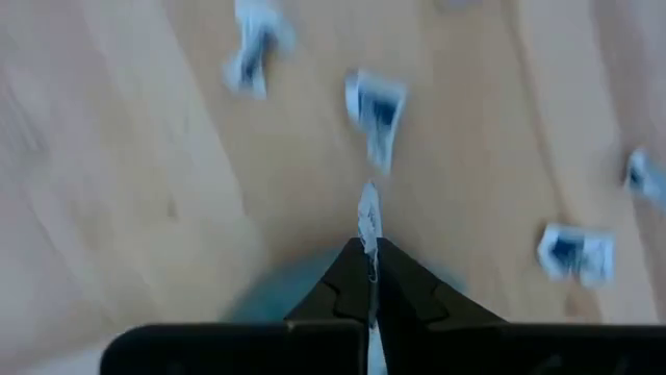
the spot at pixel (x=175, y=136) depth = 0.213 meters
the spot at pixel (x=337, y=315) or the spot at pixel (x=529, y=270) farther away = the spot at pixel (x=529, y=270)
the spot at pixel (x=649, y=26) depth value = 0.190 meters
